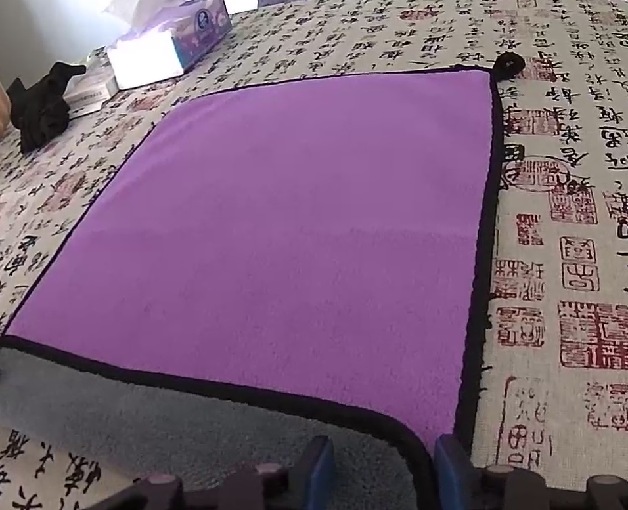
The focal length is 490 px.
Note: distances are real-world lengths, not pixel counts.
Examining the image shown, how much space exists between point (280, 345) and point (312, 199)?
0.10 meters

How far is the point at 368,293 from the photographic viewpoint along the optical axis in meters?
0.22

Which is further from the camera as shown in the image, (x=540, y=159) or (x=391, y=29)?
(x=391, y=29)

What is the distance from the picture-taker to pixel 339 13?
0.57m

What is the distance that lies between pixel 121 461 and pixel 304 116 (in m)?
0.27

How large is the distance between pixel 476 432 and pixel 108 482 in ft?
0.53

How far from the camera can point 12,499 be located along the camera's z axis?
0.20 meters

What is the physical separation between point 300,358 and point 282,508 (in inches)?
4.98

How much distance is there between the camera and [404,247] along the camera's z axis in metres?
0.24

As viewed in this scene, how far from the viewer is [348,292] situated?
227 mm

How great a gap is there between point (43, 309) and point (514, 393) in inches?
11.18

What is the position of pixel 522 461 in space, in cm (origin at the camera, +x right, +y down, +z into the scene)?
(7.5, 7.4, 15.3)

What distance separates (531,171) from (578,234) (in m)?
0.06

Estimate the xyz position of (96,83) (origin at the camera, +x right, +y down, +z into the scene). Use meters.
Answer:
(-0.283, -0.227, 0.557)

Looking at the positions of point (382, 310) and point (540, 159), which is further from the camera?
point (540, 159)

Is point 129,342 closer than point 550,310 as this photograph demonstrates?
No

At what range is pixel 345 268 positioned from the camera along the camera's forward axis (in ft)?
0.78

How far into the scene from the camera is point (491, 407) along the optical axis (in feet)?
0.56

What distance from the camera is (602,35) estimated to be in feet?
1.31

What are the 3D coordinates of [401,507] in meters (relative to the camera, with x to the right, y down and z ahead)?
(0.026, 0.077, 0.134)

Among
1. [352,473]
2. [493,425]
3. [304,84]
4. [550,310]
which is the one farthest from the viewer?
[304,84]

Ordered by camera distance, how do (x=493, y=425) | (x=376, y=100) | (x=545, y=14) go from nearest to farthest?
(x=493, y=425) → (x=376, y=100) → (x=545, y=14)

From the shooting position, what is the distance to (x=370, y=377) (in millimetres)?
192
